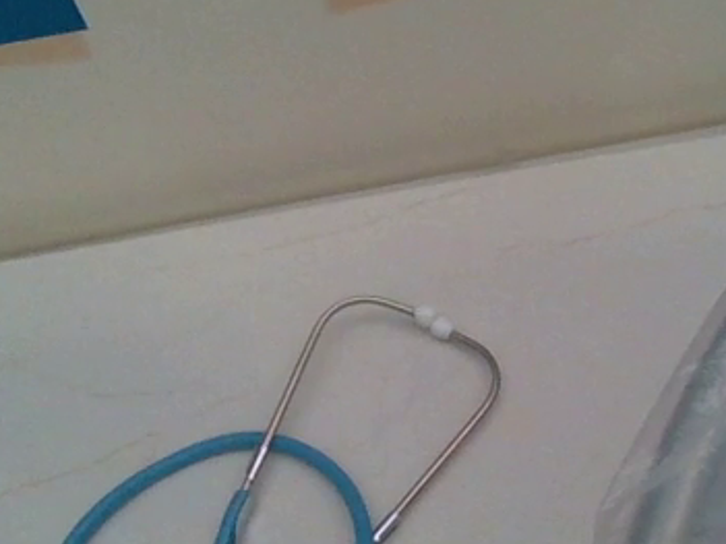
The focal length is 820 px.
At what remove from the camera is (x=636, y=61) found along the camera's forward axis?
0.52 metres

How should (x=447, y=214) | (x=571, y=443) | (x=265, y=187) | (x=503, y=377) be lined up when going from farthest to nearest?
(x=265, y=187) > (x=447, y=214) > (x=503, y=377) > (x=571, y=443)

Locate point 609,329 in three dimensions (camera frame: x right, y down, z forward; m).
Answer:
(0.136, 0.032, 0.439)

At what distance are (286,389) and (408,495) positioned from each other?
0.305 ft

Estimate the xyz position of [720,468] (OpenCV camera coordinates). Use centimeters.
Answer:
(4.2, 2.3, 8.9)

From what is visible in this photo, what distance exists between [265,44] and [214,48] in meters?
0.03

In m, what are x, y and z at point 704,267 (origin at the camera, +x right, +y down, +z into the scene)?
(0.198, -0.003, 0.456)

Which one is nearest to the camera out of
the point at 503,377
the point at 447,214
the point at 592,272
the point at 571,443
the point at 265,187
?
the point at 571,443

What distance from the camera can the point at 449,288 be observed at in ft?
1.56

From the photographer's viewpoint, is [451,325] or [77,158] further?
[77,158]

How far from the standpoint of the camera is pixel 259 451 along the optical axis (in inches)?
16.43

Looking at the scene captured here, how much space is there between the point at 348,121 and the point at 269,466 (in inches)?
8.93

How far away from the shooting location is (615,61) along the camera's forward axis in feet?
1.69

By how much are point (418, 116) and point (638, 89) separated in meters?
0.15

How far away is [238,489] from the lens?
0.41 meters

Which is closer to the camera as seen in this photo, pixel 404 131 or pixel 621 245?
pixel 621 245

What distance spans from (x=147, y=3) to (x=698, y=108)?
350 millimetres

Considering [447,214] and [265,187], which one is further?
[265,187]

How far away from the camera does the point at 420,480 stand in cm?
39.6

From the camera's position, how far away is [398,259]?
498mm

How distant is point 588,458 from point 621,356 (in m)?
0.07

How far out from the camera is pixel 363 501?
1.299 ft

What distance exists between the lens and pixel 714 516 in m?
0.09
